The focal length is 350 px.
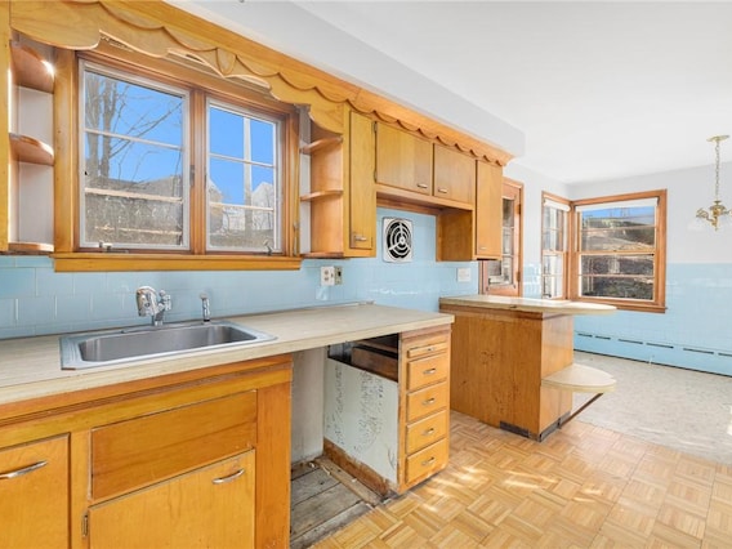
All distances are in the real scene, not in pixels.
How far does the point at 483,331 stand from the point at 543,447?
0.86 meters

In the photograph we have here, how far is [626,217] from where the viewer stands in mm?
4958

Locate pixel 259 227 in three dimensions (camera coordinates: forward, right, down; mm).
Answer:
(2067, -633, -278)

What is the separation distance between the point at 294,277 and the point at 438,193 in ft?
3.97

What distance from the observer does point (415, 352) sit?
186cm

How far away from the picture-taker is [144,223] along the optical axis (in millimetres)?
1670

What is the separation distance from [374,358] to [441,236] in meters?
1.44

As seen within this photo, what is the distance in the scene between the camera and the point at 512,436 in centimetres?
260

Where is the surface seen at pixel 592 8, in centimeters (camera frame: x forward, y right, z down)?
(172, 108, -127)

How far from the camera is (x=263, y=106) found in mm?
2025

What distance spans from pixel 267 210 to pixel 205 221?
0.38m

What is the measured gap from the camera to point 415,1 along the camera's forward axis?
1.69m

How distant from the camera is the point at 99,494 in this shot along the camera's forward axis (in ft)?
3.22

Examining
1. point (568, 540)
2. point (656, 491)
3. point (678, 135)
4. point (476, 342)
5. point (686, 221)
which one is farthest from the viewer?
point (686, 221)

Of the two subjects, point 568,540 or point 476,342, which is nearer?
point 568,540

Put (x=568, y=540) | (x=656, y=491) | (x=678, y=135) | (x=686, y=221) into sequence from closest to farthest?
1. (x=568, y=540)
2. (x=656, y=491)
3. (x=678, y=135)
4. (x=686, y=221)

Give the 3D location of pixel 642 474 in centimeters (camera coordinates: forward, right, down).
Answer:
(214, 164, 119)

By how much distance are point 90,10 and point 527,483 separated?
9.78 ft

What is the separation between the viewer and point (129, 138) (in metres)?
1.62

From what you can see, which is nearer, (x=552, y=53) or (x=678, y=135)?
(x=552, y=53)

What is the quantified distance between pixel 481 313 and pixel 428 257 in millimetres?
623

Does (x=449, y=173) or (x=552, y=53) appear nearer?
(x=552, y=53)

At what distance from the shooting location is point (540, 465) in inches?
87.4
